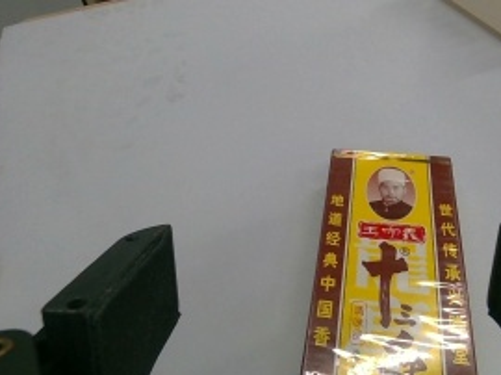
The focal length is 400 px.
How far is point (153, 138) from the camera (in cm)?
25.5
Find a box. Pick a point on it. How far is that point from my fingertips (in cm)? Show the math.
Where the fingertips would meet: pixel (324, 249), depth ≈ 11.4 cm
Box: pixel (392, 297), depth ≈ 15.1 cm
Forward = object depth - fingertip depth = 15.1 - 11.4 = 3.7 cm
Right of the fingertips ≈ 2.9 cm
Down from the fingertips ≈ 2.1 cm
Distance = √(forward² + right² + down²) = √(3.7² + 2.9² + 2.1²) = 5.1 cm
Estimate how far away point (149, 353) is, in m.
0.08
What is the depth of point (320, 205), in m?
0.21
